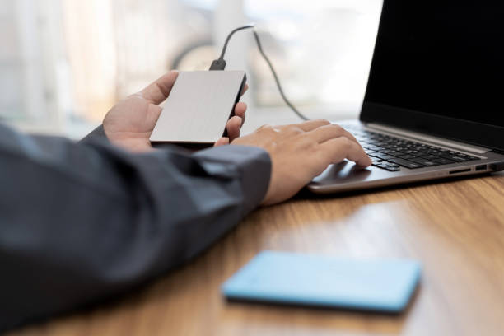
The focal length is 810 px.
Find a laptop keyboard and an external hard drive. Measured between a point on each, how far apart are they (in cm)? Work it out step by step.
Laptop keyboard: pixel (403, 151), depth ≈ 97.2 cm
External hard drive: pixel (198, 107), depth ≈ 99.5 cm
Gap across the image ≈ 25.4 cm
Depth gap = 99.5 - 97.2 = 2.3 cm
Distance = √(gap across the image² + depth gap²) = √(25.4² + 2.3²) = 25.5 cm
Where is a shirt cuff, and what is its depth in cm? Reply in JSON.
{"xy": [245, 167], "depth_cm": 77.0}
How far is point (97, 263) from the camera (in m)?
0.644
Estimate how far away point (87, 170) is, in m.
0.677
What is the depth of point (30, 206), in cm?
64.0
